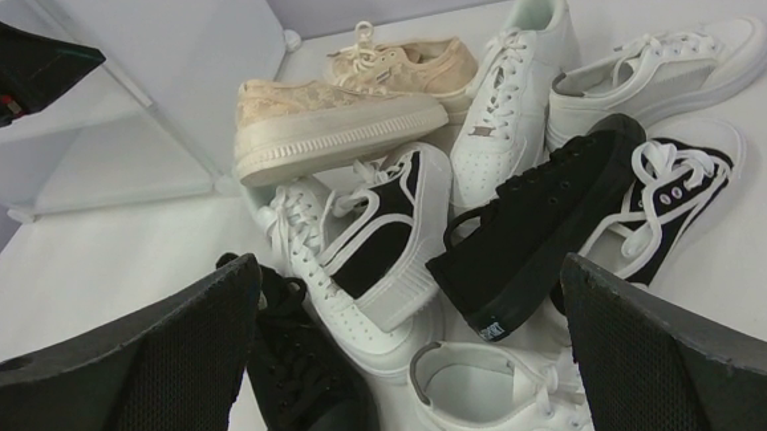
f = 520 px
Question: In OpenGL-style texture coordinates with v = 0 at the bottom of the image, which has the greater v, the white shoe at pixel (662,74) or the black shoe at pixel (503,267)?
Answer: the white shoe

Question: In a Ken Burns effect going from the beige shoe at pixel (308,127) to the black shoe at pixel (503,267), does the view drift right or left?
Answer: right

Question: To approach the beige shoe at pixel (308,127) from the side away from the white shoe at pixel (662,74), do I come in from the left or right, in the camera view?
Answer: left

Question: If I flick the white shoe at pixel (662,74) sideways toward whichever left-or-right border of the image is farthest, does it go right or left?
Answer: left

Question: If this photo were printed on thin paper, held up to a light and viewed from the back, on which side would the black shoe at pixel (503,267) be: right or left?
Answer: left

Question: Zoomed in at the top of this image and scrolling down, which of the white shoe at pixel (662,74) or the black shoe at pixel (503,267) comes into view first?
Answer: the white shoe

